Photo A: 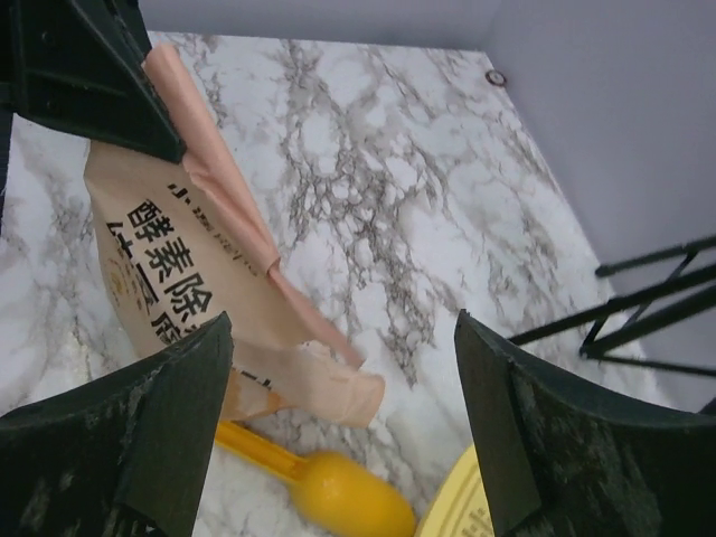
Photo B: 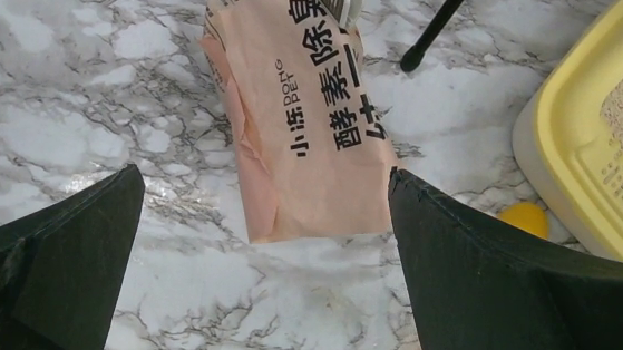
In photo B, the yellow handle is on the right.
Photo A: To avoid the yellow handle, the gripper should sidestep right.
